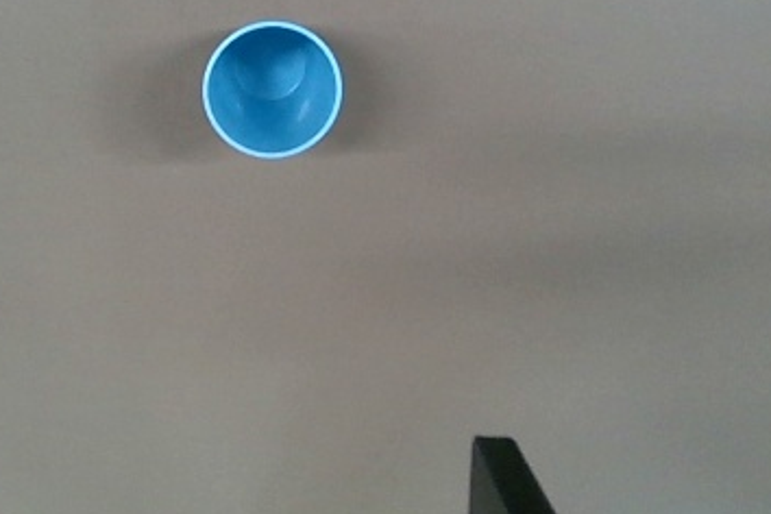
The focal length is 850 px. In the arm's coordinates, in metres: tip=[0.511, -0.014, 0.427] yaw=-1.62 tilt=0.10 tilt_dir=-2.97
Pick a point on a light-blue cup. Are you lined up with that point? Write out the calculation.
Light-blue cup: at (273, 83)
Spot straight below the gripper: (250, 113)
Error right in the image: about 0.015 m
Error up in the image: about 0.014 m
Image right, in the arm's axes = (cos(yaw), sin(yaw)) = (cos(-1.62), sin(-1.62)) = (-0.049, -0.999)
Image up, in the arm's axes = (-sin(yaw), cos(yaw)) = (0.999, -0.049)
Move = error right * image right + error up * image up = 0.015 * (-0.049, -0.999) + 0.014 * (0.999, -0.049) = (0.013, -0.016) m
Goal = tip + move = (0.511, -0.014) + (0.013, -0.016) = (0.524, -0.030) m
Length of the move = sqrt(0.013^2 + (-0.016)^2) = 0.021 m
Lined up (within 0.02 m)? 0.021 >= 0.02, so no
